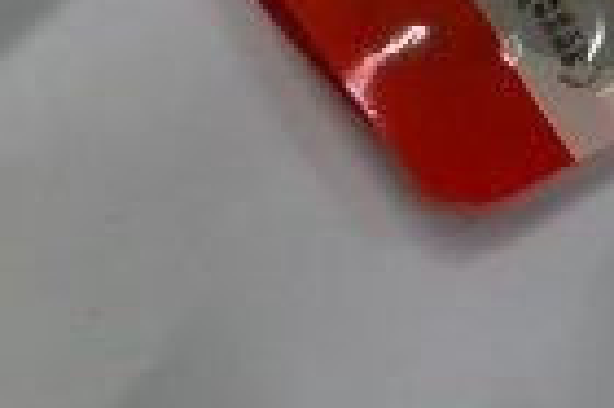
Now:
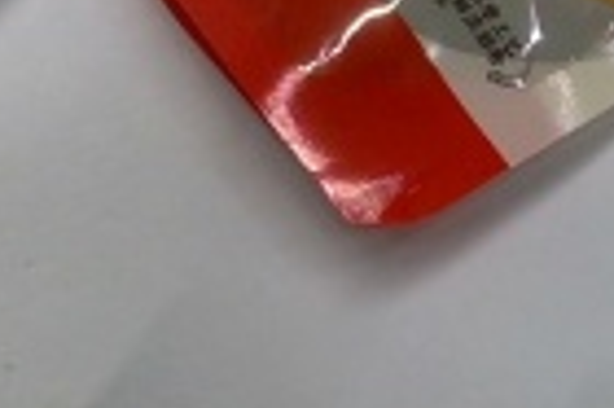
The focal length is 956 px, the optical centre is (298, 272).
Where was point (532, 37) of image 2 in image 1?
[597, 44]
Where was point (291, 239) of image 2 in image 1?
[364, 213]
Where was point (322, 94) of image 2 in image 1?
[403, 79]
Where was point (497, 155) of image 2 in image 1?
[565, 149]
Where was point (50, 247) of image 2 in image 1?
[135, 205]
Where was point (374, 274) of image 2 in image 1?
[441, 250]
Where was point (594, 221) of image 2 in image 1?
out of view
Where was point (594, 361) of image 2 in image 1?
out of view
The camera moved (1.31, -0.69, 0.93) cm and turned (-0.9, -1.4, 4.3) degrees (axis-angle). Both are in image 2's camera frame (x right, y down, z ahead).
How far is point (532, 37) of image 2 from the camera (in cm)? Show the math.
In image 1: (597, 44)
Lens distortion: small
Without the rotation = (597, 44) rotated by (0.9, 1.4, -4.3) degrees = (605, 3)
Shift in x = 605 - 532 = 73 px
Pixels from centre = 605 - 298 = 307 px
Depth = (focal length * move right - pixels from centre * move ahead) / shift = (956 * 1.31 - 307 * 0.93) / 73 = (1252.36 - 285.51) / 73 = 966.85 / 73 = 13.2 cm
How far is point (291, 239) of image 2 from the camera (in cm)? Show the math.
In image 1: (364, 213)
Lens distortion: small
Without the rotation = (364, 213) rotated by (0.9, 1.4, -4.3) degrees = (382, 192)
Shift in x = 382 - 291 = 91 px
Pixels from centre = 382 - 298 = 84 px
Depth = (focal length * move right - pixels from centre * move ahead) / shift = (956 * 1.31 - 84 * 0.93) / 91 = (1252.36 - 78.12) / 91 = 1174.24 / 91 = 12.9 cm
